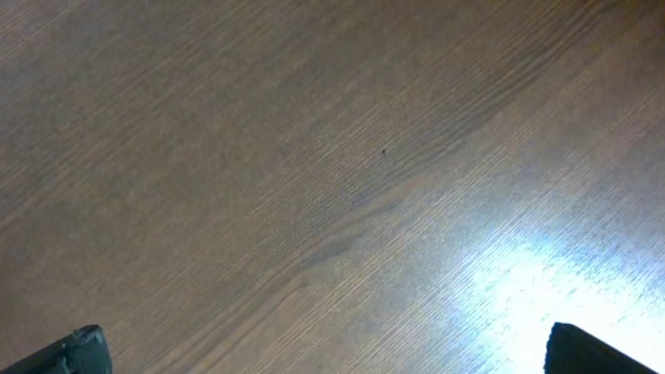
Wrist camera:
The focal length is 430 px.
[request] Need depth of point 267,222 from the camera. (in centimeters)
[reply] 33.0
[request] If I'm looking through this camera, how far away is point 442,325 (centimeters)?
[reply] 34.3
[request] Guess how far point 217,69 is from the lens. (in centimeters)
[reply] 33.6
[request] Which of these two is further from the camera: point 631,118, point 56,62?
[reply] point 631,118
